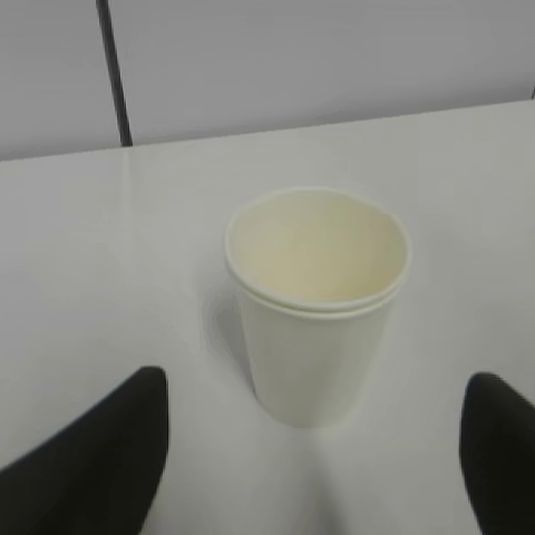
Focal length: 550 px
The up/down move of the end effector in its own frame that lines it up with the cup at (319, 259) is 2.1 cm down.
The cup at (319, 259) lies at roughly 25.9 cm from the camera.
